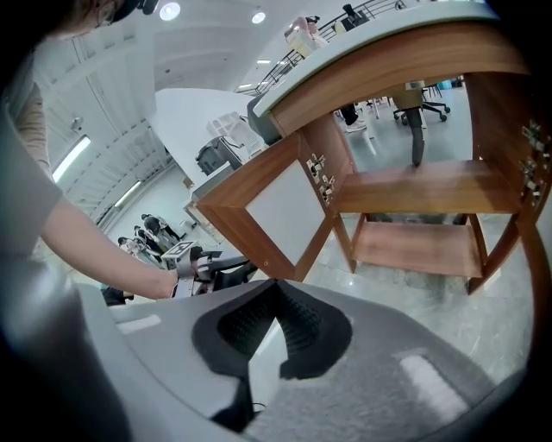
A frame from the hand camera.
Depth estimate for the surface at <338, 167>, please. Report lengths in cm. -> about 41.1 centimetres
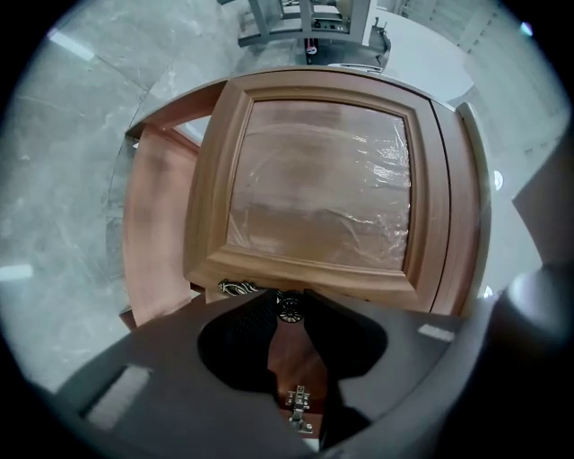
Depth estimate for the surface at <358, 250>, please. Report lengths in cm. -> about 10.4 centimetres
